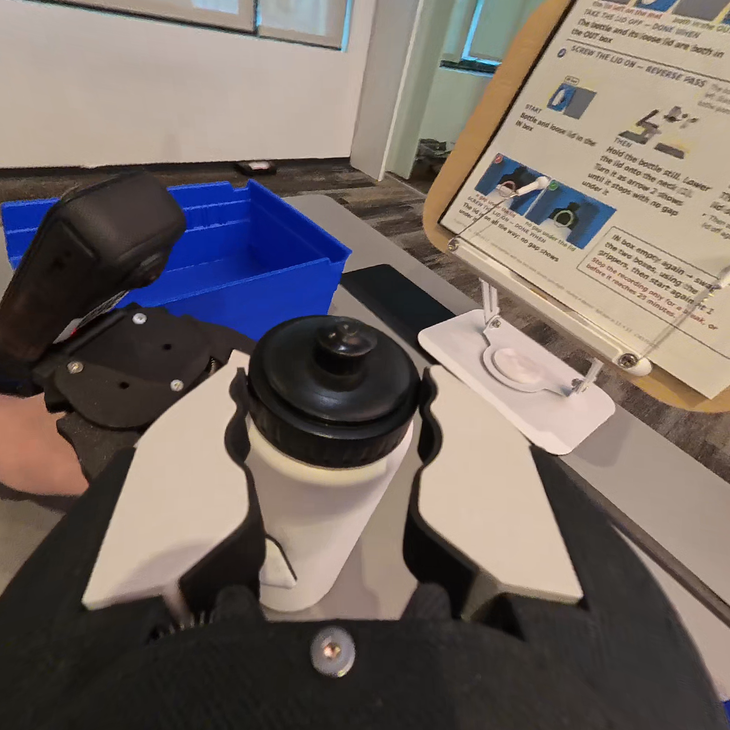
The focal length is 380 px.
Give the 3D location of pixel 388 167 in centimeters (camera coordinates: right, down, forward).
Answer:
(19.2, -178.3, 362.5)

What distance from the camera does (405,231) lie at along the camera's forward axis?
2.675 meters

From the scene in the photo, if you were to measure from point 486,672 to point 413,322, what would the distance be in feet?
1.657

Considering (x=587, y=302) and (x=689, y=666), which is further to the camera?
(x=587, y=302)

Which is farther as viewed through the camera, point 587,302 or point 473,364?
point 473,364

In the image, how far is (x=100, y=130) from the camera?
2.213 metres

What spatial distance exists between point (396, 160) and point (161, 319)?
383.5 cm

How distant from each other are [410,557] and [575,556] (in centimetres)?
2.9

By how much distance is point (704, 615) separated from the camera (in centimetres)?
32.2

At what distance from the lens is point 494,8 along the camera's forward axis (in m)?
3.695

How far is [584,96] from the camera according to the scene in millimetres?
350

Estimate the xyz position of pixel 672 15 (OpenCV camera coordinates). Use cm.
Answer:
(22.5, -25.7, 31.6)

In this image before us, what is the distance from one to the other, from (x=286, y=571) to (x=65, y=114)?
291.8 centimetres

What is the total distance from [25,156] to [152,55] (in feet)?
3.022

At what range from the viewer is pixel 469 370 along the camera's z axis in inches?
19.02

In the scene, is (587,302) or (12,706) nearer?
(12,706)

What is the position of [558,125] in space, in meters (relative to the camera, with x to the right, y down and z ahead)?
(0.168, -0.208, 0.362)

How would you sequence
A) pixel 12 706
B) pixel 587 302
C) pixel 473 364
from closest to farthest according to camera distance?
pixel 12 706
pixel 587 302
pixel 473 364

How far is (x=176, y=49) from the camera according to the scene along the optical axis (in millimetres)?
2265

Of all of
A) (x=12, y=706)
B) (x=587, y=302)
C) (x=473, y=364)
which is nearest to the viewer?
(x=12, y=706)

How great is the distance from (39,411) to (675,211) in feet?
1.495

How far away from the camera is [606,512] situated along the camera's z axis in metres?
0.376

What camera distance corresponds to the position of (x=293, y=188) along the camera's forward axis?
2.835 meters
